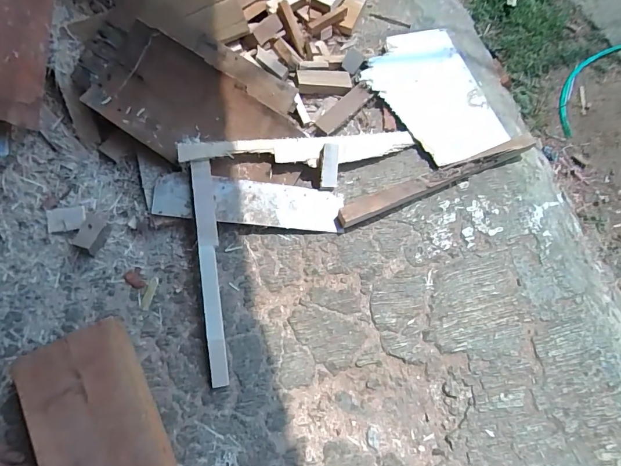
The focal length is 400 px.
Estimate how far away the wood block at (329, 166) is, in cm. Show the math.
Endpoints: (330, 142), (328, 190)
True size ≈ 8.9 cm
Size in the image = √((330 - 328)² + (190 - 142)²) = 48 px
Distance = focal length × true size / size in the image = 400 × 8.9 / 48 = 74.2 cm
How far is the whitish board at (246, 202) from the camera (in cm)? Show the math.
Endpoints: (154, 192), (338, 213)
True size ≈ 34.6 cm
Size in the image = √((338 - 154)² + (213 - 192)²) = 185 px
Distance = focal length × true size / size in the image = 400 × 34.6 / 185 = 74.8 cm
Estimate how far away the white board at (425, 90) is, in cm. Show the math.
Endpoints: (389, 36), (467, 161)
True size ≈ 32.0 cm
Size in the image = √((467 - 389)² + (161 - 36)²) = 147 px
Distance = focal length × true size / size in the image = 400 × 32.0 / 147 = 87.1 cm
